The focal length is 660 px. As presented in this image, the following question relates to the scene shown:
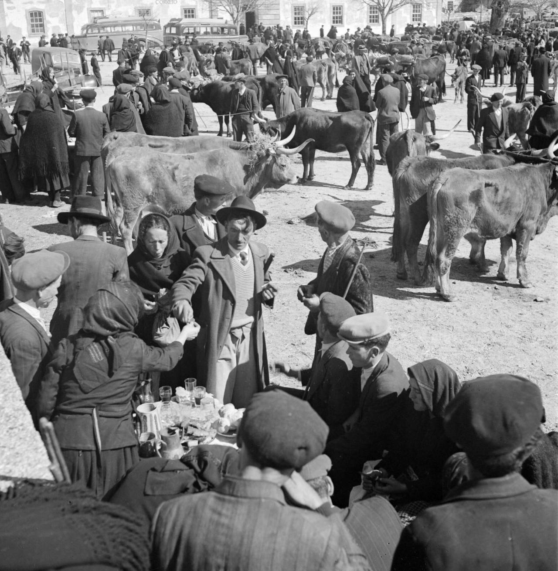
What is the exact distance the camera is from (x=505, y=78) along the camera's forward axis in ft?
92.4

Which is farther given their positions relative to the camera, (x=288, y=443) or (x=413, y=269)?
(x=413, y=269)

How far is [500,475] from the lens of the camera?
82.5 inches

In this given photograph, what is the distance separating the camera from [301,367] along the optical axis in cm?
605

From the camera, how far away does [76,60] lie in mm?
28391

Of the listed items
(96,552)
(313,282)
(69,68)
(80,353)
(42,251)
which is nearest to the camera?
(96,552)

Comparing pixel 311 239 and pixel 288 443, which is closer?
pixel 288 443

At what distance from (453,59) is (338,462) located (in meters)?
35.5

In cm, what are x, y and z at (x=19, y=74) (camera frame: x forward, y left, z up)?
(3419, 1349, 1096)

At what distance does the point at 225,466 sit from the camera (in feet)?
8.87

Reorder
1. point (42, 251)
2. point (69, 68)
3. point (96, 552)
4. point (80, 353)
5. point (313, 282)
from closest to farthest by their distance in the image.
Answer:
point (96, 552), point (80, 353), point (42, 251), point (313, 282), point (69, 68)

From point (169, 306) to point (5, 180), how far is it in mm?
8382

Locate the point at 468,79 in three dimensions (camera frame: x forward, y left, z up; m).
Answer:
(16.23, -4.68, 5.08)

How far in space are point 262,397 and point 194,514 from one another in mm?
413

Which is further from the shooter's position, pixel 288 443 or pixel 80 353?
pixel 80 353

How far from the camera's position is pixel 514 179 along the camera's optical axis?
24.7 feet

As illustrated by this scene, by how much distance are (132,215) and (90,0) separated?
142 ft

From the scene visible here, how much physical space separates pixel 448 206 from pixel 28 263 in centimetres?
493

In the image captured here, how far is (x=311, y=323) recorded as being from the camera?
4.65 m

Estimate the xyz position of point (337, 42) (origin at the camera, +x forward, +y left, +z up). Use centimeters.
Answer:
(3622, -323, 1339)

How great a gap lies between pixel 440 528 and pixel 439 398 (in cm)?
131

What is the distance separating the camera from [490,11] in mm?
60906

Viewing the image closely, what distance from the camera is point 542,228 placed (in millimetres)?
7984
